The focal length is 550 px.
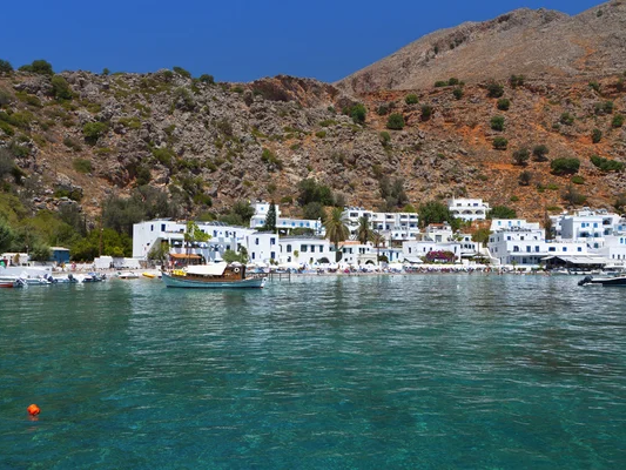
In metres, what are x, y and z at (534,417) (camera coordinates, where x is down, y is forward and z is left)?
(3.93, 11.77, -4.77)

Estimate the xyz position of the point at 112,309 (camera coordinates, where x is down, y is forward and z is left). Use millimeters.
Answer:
(4220, 31285, 11347)

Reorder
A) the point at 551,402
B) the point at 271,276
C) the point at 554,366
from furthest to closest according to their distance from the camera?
1. the point at 271,276
2. the point at 554,366
3. the point at 551,402

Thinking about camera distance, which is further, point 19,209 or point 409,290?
point 19,209

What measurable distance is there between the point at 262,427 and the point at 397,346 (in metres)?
9.60

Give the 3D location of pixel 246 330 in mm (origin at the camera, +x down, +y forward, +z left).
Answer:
(4135, 23807, 2887)

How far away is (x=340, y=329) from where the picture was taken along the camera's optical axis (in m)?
24.1

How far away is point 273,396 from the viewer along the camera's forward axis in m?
13.4

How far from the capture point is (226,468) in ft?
30.6

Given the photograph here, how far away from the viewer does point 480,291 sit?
46.0 metres

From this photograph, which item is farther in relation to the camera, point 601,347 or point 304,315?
point 304,315

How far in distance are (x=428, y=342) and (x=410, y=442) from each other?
10410mm

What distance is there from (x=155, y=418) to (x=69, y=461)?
237cm

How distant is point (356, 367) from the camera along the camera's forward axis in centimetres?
1658

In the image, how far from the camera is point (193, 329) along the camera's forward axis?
79.2ft

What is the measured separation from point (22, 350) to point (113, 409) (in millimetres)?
8348

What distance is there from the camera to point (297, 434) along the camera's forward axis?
429 inches

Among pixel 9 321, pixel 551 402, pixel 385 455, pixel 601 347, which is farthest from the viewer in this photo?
pixel 9 321

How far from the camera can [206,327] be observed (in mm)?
24975

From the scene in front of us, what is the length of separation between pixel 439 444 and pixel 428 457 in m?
0.68

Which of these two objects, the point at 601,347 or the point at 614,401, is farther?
the point at 601,347

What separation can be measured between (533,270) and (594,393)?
68.5 metres

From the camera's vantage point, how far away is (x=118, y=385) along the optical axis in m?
14.2
